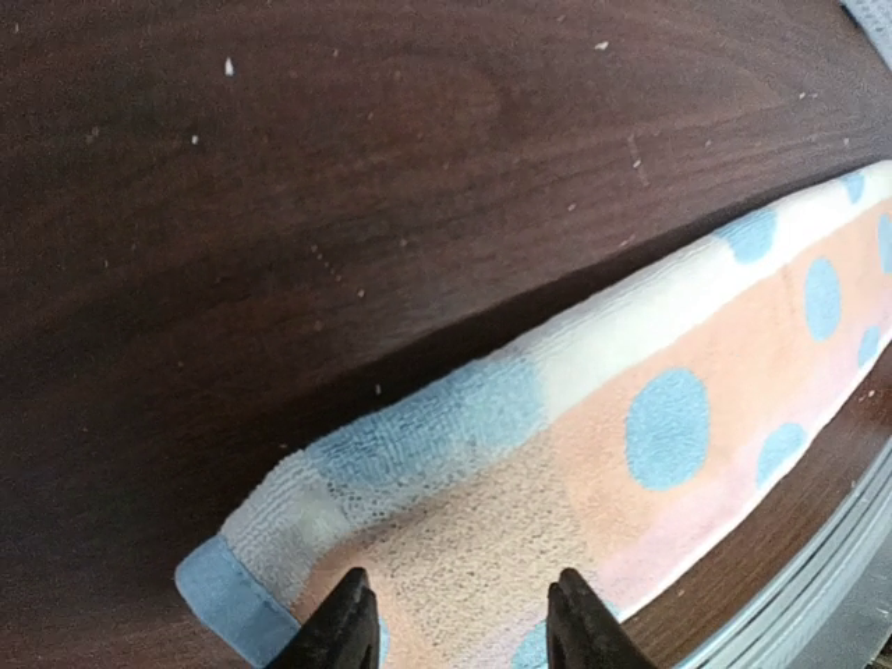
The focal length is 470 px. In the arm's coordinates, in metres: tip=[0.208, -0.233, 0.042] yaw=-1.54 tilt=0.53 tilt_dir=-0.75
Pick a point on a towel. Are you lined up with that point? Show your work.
Towel: at (611, 442)
Going straight down, the gripper lands at: (422, 539)
Gap right in the picture ≈ 0.063 m
Gap up in the picture ≈ 0.020 m
Picture right, in the arm's axes = (cos(yaw), sin(yaw)) = (cos(-1.54), sin(-1.54)) = (0.031, -1.000)
Picture up, in the arm's axes = (-sin(yaw), cos(yaw)) = (1.000, 0.031)
Move = gap right * picture right + gap up * picture up = 0.063 * (0.031, -1.000) + 0.020 * (1.000, 0.031) = (0.022, -0.062) m
Target = tip + move = (0.208, -0.233) + (0.022, -0.062) = (0.230, -0.295) m
Distance to move = sqrt(0.022^2 + (-0.062)^2) = 0.066 m
Lined up (within 0.02 m)? 0.066 >= 0.02, so no
